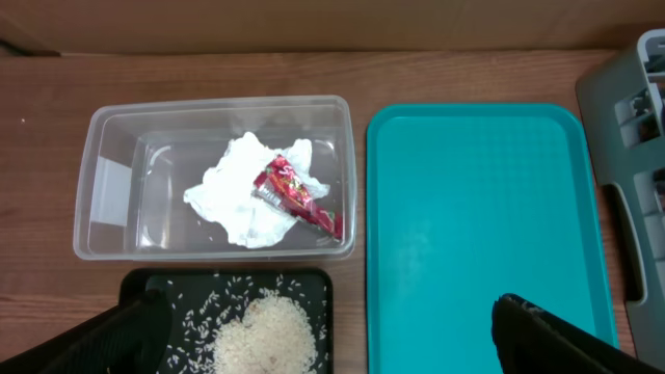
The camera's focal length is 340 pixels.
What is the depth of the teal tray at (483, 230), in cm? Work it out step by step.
Physical size: about 30.3 cm
Edges: (368, 241), (599, 236)
Size in the image = sqrt((599 - 368)^2 + (241 - 236)^2) = 231 px
Distance from the camera = focal length * physical size / size in the image = 340 * 30.3 / 231 = 44.6 cm
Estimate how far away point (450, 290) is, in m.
0.44
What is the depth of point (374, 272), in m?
0.45
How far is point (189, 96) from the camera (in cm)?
52.6
